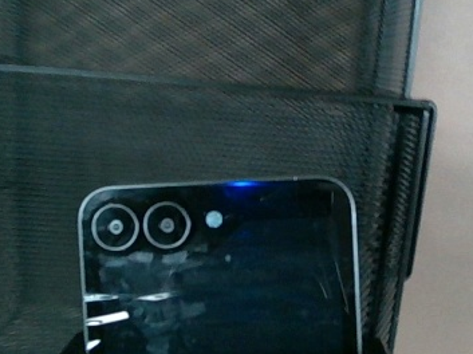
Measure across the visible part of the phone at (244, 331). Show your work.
Physical size ~ 7.7 cm
Edge pixels: (85, 339), (360, 326)
Size in the image = sqrt((360 - 85)**2 + (339 - 326)**2) = 275 px
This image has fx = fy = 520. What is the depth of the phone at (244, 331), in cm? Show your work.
Distance = focal length * physical size / size in the image = 520 * 7.7 / 275 = 14.6 cm
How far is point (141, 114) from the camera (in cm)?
35.9
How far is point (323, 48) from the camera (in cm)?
36.2
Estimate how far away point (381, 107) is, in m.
0.241
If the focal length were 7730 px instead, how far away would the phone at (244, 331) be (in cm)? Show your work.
Distance = focal length * physical size / size in the image = 7730 * 7.7 / 275 = 216.4 cm
